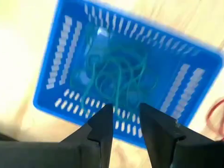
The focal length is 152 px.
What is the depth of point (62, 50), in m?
0.153
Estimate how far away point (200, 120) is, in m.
0.206
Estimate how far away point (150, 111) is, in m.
0.087
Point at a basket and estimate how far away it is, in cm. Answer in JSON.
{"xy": [68, 46], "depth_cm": 16.3}
